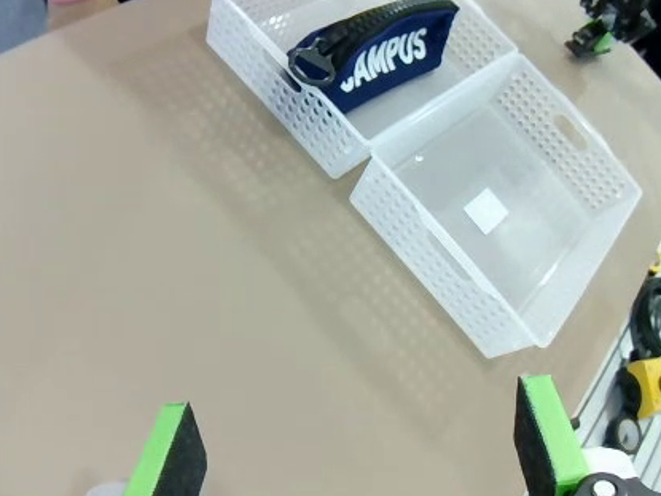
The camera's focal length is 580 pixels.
If you stretched a string from point 505,356 straight to point 258,287, how long would it be? [inches] Digits only.
9.4
Is point 161,27 at less than 30 inches from the camera? Return a boolean.
True
What depth does the camera see point 0,31 at? [inches] Digits only.
58.8
What distance separates point 574,149 from point 348,66? [inches] Digits only.
11.7
